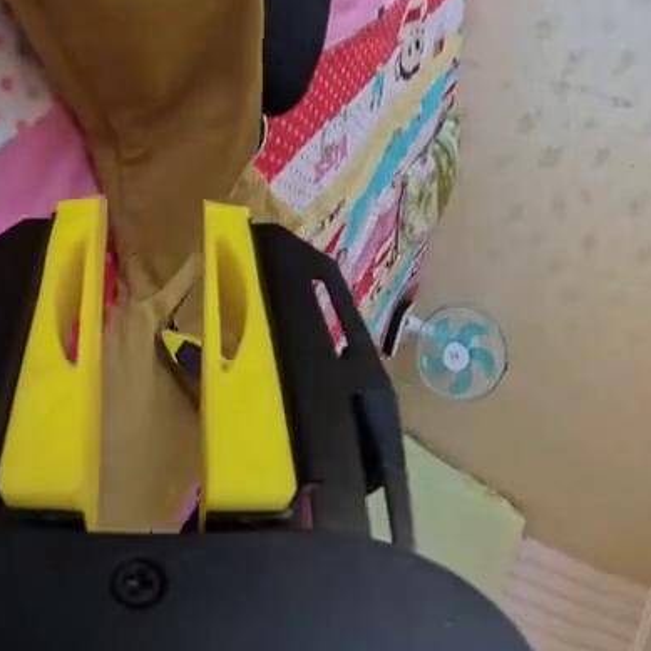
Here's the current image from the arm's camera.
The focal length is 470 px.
Query: Which is closer to where the photo was taken from, the spot at pixel (409,77) or the small fan at pixel (461,353)? Use a full sentence.
Result: Between the spot at pixel (409,77) and the small fan at pixel (461,353), the one closer to the camera is the spot at pixel (409,77).
Query: Camera distance of the spot at pixel (506,556)? I need it in m. Tell me briefly.
Result: The spot at pixel (506,556) sits 2.75 m from the camera.
Query: Depth estimate for the spot at pixel (489,270), please. I need it in m. Use a full sentence.
Result: Looking through the camera, the spot at pixel (489,270) is about 1.97 m away.
Query: Where along the depth axis is the spot at pixel (462,358), counting from the camera? I need it in m. Tell me briefly.
Result: The spot at pixel (462,358) sits 1.93 m from the camera.
Query: Would you say the spot at pixel (213,92) or the spot at pixel (521,303) is farther from the camera? Use a full sentence.
Result: Comparing the spot at pixel (213,92) with the spot at pixel (521,303), the object at greater depth is the spot at pixel (521,303).
Query: What's the camera's distance to the spot at pixel (492,236)? I need it in m. Tell me briefly.
Result: The spot at pixel (492,236) sits 1.86 m from the camera.
